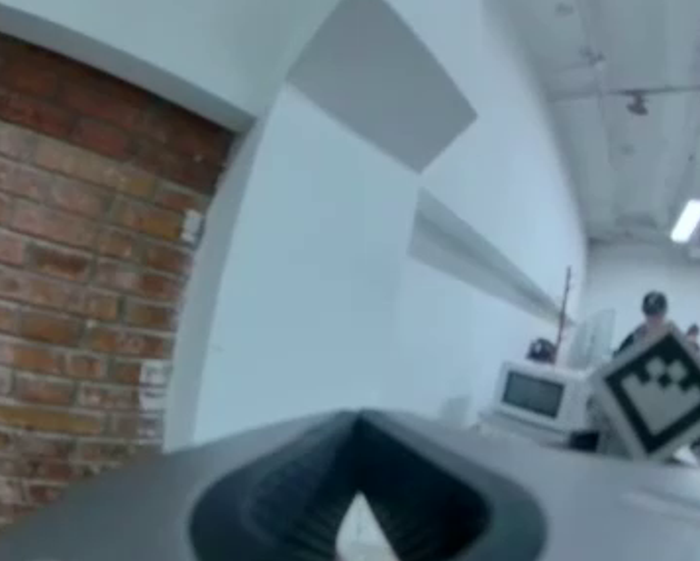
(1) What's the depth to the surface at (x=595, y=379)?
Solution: 13.4 centimeters
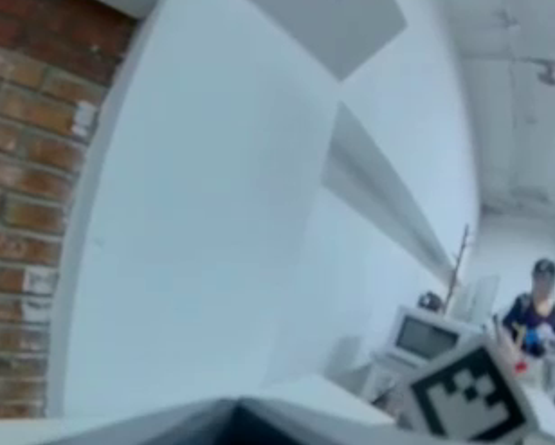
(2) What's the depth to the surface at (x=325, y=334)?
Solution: 116.5 centimeters
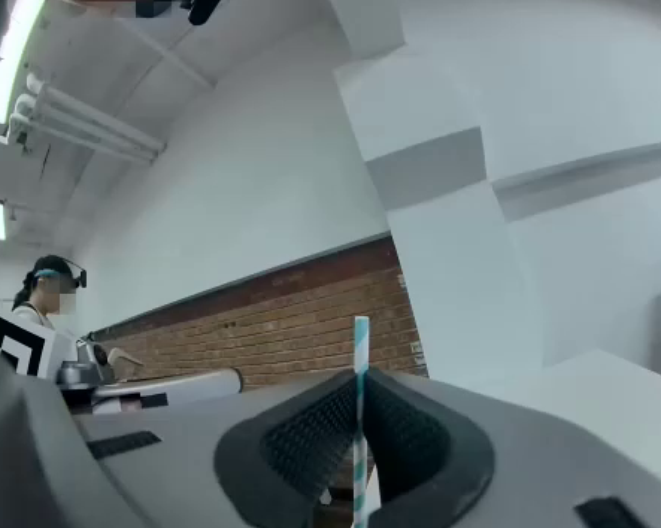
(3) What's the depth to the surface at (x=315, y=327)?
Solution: 111.0 centimeters
